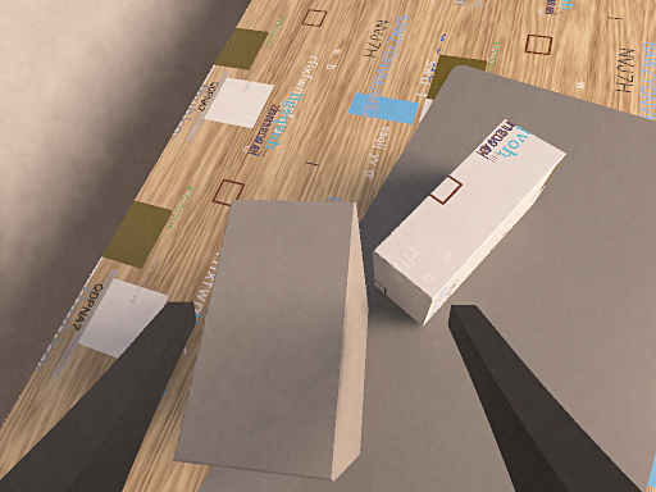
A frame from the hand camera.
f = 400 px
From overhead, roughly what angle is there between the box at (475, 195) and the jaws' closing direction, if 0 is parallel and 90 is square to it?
roughly 46 deg

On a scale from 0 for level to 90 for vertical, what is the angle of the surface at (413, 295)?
roughly 90 deg

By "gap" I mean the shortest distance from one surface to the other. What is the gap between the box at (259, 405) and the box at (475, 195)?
roughly 1.7 centimetres

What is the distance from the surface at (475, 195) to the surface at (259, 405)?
roughly 18.8 centimetres

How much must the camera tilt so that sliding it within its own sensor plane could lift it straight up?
roughly 65 deg

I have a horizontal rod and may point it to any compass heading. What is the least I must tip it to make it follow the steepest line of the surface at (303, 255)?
roughly 0 deg

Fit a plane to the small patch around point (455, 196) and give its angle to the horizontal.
roughly 0 deg

